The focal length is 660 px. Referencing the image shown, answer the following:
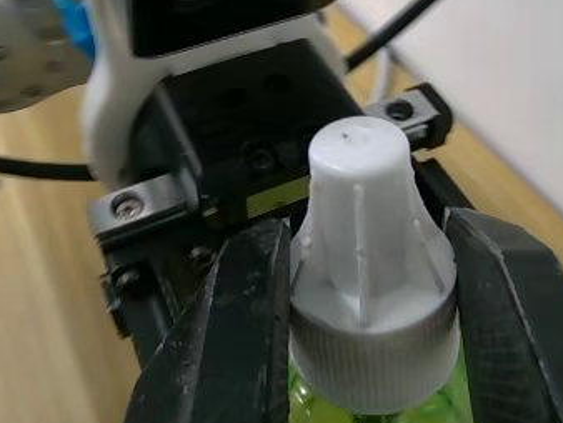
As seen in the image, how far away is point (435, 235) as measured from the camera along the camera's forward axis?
0.094m

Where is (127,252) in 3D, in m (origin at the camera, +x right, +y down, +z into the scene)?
(-0.030, 0.008, 0.131)

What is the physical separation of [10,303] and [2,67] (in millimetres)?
199

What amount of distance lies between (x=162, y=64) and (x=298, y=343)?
0.222ft

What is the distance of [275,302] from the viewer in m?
0.077

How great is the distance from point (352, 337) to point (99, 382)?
9.77 inches

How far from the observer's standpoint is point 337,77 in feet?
0.453

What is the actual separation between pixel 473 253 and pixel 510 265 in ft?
0.034

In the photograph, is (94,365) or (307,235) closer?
(307,235)

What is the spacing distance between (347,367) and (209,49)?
0.074 m

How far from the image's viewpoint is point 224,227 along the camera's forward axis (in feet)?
0.430

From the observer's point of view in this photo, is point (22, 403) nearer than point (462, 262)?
No

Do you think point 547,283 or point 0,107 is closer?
point 547,283

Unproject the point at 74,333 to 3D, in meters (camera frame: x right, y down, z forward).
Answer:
(-0.102, 0.060, 0.329)

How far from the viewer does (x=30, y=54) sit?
18.0 cm

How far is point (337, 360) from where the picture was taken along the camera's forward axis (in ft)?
0.305

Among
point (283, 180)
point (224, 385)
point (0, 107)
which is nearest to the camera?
point (224, 385)

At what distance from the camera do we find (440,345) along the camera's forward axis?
93mm

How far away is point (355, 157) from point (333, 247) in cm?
1.3

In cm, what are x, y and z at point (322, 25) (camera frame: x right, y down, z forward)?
(0.9, -4.2, 14.7)

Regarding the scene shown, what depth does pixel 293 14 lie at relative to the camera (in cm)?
12.5

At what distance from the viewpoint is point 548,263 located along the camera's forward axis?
77 mm

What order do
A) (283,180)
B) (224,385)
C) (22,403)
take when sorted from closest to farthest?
(224,385), (283,180), (22,403)
